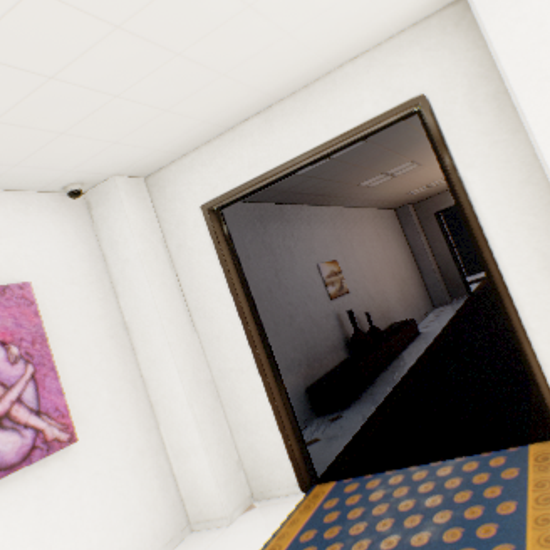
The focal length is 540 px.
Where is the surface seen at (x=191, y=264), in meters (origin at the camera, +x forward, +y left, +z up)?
(4.76, 0.75, 0.11)

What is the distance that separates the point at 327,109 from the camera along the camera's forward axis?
4.08m

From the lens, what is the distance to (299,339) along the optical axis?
741 centimetres

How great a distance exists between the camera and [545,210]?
11.6 ft

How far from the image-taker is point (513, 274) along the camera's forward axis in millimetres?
3657

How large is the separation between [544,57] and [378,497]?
3004 mm

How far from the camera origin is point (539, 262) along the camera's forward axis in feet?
11.8

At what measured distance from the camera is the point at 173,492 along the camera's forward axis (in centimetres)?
449

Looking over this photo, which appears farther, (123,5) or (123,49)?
(123,49)

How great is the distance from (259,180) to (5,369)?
2.31m

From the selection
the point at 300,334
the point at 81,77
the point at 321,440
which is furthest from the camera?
the point at 300,334

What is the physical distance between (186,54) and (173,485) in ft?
11.1

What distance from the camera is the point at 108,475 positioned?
13.1 ft

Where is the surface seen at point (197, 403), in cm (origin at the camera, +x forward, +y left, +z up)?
(449, 65, -104)

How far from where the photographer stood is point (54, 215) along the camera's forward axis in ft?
14.2

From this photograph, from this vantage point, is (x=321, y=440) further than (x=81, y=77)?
Yes

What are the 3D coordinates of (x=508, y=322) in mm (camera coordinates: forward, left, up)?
(3776, -1599, -314)

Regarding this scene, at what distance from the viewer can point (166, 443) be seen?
456cm

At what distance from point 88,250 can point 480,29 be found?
3445 millimetres

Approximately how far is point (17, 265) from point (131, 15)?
218 centimetres

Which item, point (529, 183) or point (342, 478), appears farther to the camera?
point (342, 478)

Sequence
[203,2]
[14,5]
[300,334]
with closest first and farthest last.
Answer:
1. [14,5]
2. [203,2]
3. [300,334]

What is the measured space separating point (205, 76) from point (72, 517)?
3035mm
